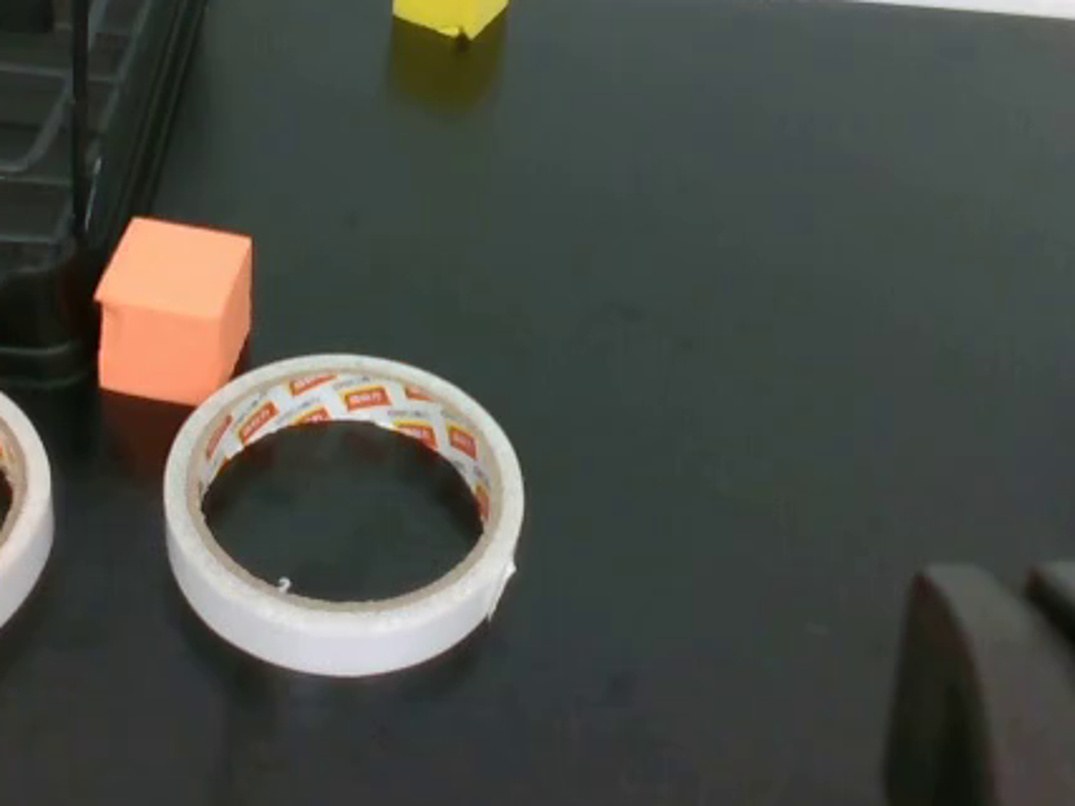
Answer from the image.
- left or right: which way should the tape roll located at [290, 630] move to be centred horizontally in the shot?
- right
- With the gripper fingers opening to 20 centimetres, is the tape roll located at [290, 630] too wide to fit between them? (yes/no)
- no
